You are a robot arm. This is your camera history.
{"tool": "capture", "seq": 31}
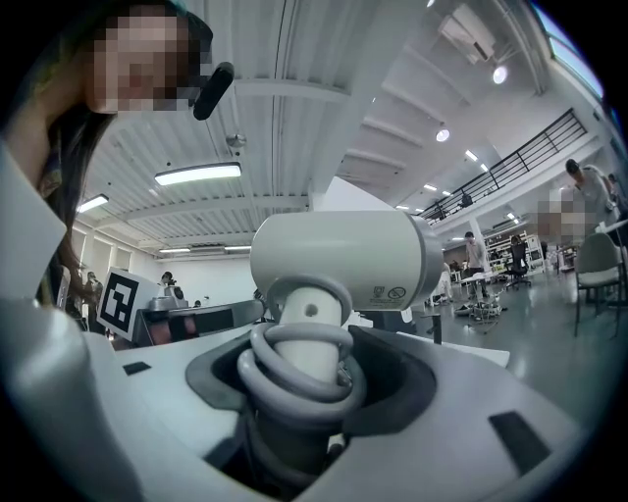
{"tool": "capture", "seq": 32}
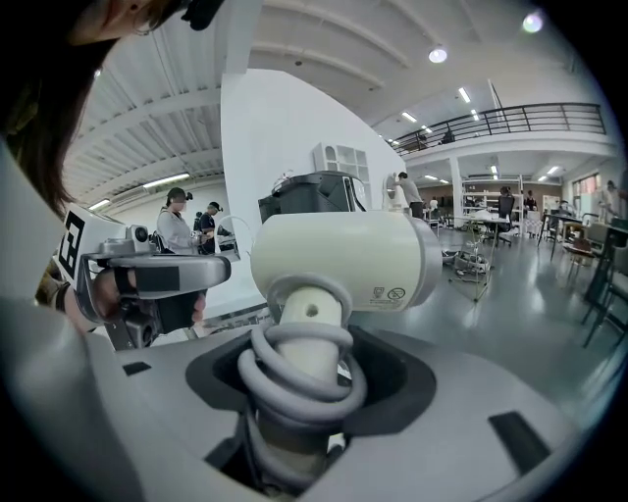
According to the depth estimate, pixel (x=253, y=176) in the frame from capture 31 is 2.00 meters from the camera.
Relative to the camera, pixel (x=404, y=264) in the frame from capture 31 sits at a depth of 0.09 meters.
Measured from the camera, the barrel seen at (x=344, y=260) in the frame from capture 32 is 0.09 meters away.
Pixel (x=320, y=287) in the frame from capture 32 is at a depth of 0.09 meters.
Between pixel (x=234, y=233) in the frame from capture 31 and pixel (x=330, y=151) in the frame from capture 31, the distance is 3.41 meters.
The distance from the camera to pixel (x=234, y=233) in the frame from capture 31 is 3.92 meters.
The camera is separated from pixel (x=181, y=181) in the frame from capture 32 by 3.00 meters.
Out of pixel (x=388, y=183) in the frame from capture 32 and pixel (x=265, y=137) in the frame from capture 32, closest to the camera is pixel (x=265, y=137) in the frame from capture 32.
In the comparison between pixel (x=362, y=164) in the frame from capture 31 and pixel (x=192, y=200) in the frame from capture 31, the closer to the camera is pixel (x=192, y=200) in the frame from capture 31.
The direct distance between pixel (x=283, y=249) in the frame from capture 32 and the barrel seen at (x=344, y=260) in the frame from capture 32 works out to 0.04 meters.
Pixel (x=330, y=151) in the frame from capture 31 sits 1.52 meters from the camera.
